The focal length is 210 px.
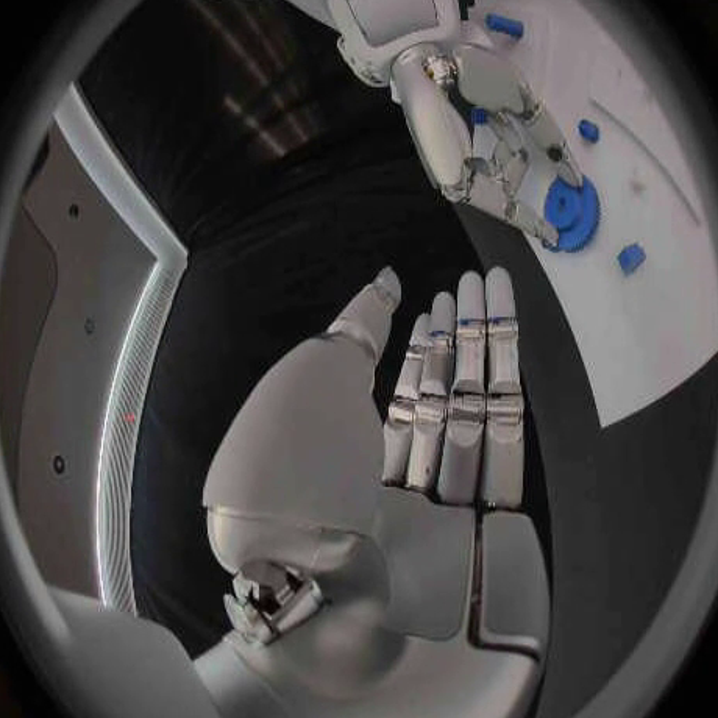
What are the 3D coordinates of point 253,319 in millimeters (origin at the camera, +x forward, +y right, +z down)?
(835, -448, -137)

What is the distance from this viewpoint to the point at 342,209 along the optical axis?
0.98 m

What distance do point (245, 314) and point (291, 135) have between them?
92.7 cm

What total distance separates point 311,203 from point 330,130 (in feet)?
1.39

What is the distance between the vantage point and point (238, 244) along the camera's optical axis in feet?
3.66

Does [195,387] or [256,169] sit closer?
[195,387]

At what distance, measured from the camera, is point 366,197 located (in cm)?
98.4

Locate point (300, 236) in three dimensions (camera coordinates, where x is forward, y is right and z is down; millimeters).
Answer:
(979, -294, -493)

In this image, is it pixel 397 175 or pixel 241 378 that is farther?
pixel 397 175

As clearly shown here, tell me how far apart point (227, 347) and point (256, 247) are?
1.706ft

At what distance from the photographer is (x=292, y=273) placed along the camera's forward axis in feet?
2.90

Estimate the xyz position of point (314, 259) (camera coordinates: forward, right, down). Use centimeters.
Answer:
(88.1, -19.4, -34.7)

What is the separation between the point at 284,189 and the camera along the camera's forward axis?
1212 millimetres

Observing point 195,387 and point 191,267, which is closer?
point 195,387

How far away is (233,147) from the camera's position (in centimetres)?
89.0

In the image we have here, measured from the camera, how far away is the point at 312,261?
0.88 metres

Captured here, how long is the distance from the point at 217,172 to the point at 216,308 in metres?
0.75

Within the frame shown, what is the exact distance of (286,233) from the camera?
1.03 meters

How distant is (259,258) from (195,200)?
68.6 centimetres

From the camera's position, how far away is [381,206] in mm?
925

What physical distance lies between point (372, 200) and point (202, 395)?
1.07 m
